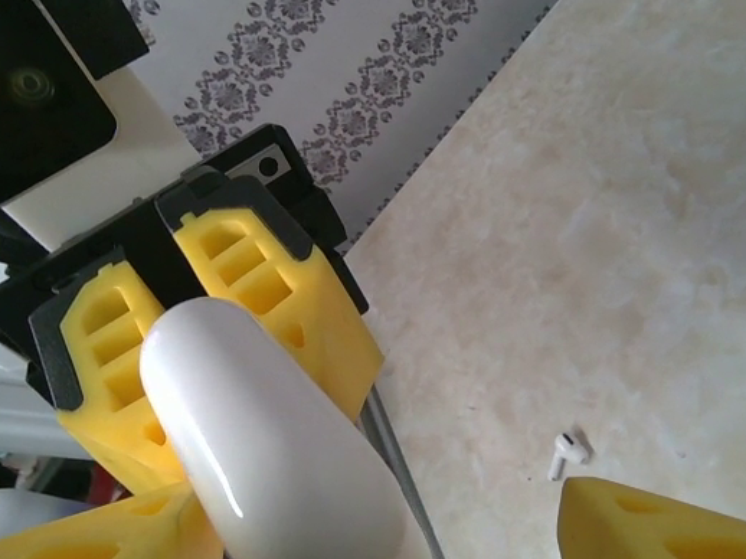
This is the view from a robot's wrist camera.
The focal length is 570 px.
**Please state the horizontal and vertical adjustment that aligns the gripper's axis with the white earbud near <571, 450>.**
11.4 cm to the right, then 17.3 cm down

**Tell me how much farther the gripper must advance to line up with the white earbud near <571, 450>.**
20.8 cm

